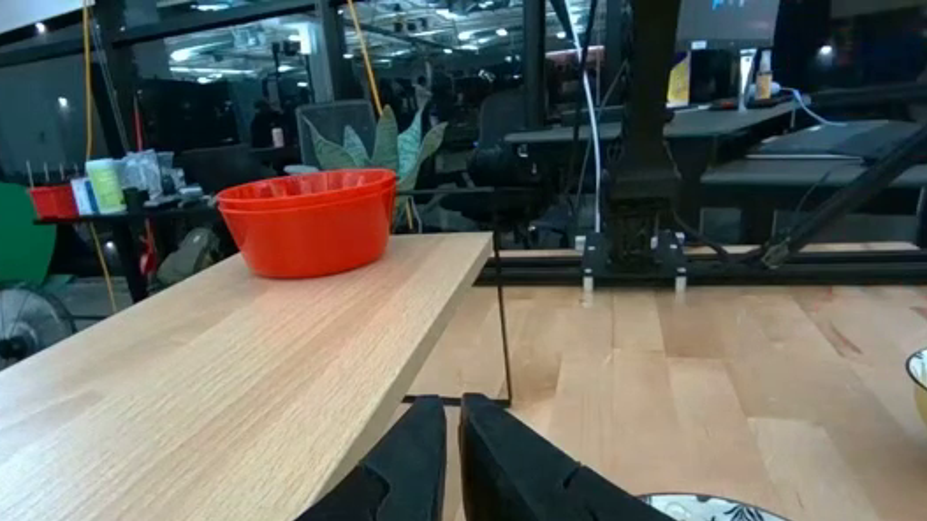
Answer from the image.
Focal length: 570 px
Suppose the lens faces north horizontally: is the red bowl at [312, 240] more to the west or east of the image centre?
west

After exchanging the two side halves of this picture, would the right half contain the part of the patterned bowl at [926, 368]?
no

